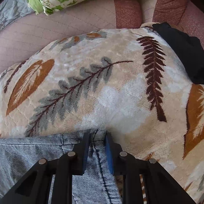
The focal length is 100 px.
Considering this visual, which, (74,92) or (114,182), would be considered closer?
(114,182)

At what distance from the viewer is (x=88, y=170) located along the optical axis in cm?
8.4

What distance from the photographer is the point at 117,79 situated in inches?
5.73

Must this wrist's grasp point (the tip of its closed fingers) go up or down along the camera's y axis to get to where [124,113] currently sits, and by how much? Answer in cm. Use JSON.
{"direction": "up", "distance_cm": 3.3}

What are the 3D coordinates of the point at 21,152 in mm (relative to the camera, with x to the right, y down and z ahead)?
(-141, 87, 107)

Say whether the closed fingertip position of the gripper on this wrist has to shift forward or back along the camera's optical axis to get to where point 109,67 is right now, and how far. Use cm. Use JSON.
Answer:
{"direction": "forward", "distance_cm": 3.1}

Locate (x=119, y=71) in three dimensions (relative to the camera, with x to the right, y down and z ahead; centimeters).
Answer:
(2.9, -5.0, 15.2)

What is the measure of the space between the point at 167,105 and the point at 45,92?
0.211 metres

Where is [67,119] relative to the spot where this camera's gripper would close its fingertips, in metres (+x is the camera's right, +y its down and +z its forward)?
(-0.043, -0.022, 0.006)

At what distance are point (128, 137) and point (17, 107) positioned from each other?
0.744 ft

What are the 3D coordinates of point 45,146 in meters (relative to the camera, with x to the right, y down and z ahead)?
(-0.081, 0.063, 0.109)

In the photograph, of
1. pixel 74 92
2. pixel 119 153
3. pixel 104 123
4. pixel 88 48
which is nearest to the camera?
pixel 119 153

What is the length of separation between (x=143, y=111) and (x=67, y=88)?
122mm

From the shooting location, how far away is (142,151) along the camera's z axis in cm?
10.5

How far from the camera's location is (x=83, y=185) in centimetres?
8.1

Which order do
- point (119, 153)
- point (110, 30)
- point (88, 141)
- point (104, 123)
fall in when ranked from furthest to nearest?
1. point (110, 30)
2. point (104, 123)
3. point (88, 141)
4. point (119, 153)

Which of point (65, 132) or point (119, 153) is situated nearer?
point (119, 153)

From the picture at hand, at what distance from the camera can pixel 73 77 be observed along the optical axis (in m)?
0.158

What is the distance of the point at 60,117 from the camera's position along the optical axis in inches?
5.27

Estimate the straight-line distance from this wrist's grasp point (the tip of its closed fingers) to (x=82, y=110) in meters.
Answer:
0.042

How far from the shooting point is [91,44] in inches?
7.83

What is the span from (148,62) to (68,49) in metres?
0.182

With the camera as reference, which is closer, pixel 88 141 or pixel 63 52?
pixel 88 141

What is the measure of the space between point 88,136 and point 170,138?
0.120 m

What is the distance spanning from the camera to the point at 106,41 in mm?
197

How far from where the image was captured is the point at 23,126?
0.135 m

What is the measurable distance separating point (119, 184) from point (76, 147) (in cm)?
7.5
